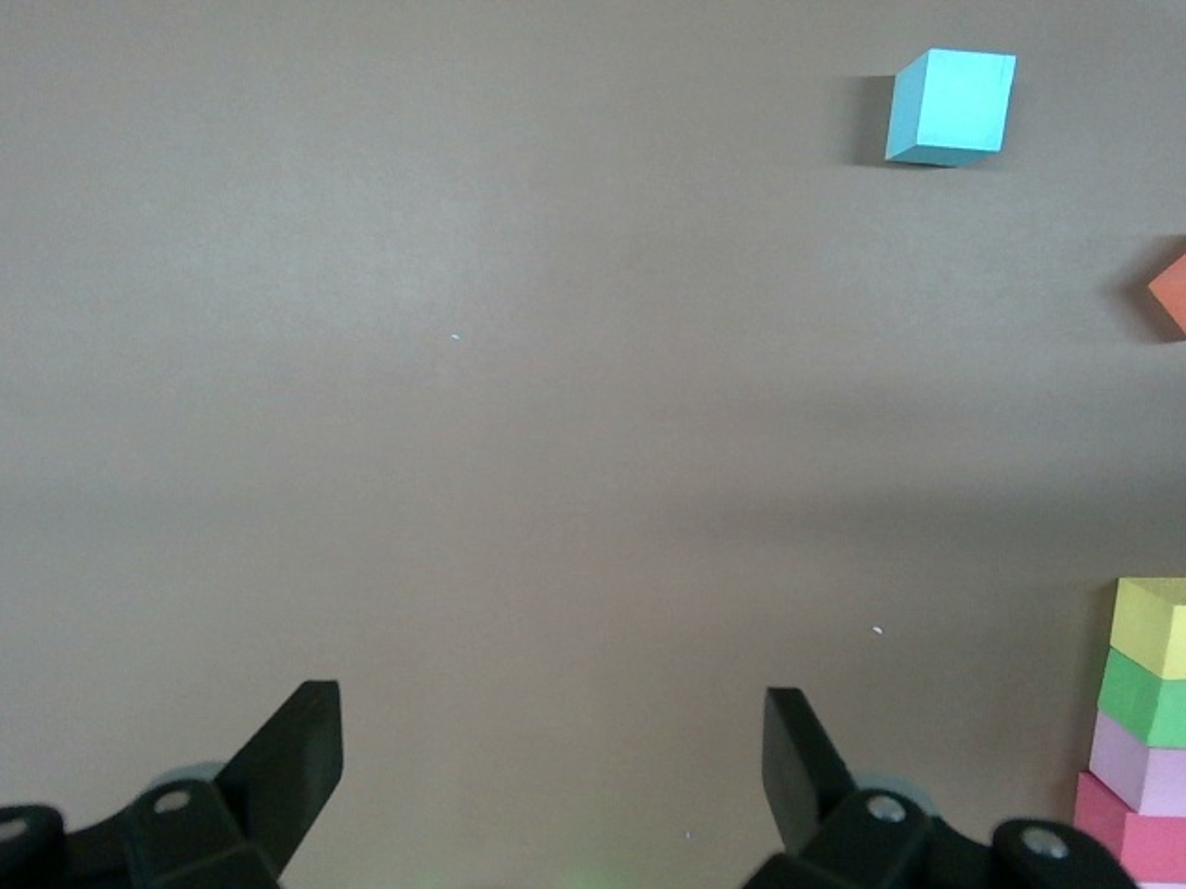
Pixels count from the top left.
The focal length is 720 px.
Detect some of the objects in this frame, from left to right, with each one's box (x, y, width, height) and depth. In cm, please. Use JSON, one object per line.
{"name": "blue cube", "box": [886, 48, 130, 119], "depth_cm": 48.7}
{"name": "pink cube", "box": [1073, 772, 113, 111], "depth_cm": 59.6}
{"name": "pink cube", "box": [1090, 711, 96, 106], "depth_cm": 58.4}
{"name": "green cube", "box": [1099, 648, 87, 100], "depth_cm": 58.1}

